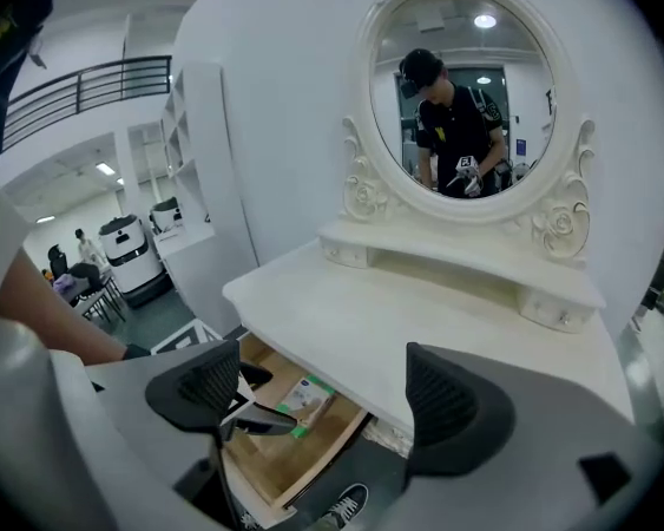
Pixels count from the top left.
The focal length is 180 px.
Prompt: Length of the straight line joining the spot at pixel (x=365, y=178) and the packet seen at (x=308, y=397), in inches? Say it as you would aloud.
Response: twenty-two inches

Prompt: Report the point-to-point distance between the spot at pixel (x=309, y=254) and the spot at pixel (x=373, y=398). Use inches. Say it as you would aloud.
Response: eighteen inches

